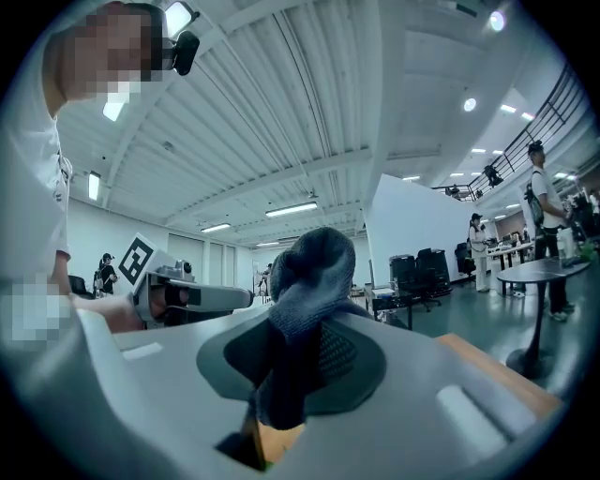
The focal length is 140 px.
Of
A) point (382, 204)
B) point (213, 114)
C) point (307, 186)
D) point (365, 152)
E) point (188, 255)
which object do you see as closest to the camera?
point (213, 114)

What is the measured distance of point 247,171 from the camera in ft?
7.29

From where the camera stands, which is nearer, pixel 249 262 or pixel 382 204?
pixel 382 204

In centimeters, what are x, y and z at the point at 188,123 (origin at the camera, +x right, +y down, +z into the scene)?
(-129.4, -136.1, 116.6)

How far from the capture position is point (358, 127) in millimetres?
1467

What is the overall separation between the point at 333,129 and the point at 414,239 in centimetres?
322.0

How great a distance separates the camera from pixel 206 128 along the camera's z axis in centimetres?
132.1

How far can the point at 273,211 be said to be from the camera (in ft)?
10.50

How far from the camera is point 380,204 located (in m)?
3.33

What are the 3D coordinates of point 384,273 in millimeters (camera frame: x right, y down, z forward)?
(2002, 830, 2892)

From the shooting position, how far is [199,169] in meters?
1.98

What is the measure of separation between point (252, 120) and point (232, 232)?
13.781 ft

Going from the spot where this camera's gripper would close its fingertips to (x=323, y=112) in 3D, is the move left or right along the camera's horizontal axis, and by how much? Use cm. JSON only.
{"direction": "right", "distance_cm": 31.1}

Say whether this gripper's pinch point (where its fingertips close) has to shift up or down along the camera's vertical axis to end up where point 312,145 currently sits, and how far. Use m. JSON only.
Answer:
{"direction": "up", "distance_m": 1.350}

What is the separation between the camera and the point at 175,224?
388.1 centimetres

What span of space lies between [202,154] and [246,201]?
1607 millimetres

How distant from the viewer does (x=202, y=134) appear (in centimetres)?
138.3

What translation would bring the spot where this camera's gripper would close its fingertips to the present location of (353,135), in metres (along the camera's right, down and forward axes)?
(0.775, -1.432, 1.502)

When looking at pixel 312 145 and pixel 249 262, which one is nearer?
pixel 312 145

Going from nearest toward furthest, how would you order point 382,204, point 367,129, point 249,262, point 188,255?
point 367,129
point 382,204
point 188,255
point 249,262

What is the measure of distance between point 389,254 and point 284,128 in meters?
3.27

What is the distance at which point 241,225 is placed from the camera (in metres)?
4.82

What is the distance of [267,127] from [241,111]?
1.207ft

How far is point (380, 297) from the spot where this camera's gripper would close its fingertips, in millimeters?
1899

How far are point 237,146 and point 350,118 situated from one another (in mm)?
1516

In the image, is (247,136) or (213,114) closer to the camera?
(213,114)

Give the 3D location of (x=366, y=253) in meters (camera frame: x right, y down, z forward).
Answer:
(2.723, 0.657, 5.269)
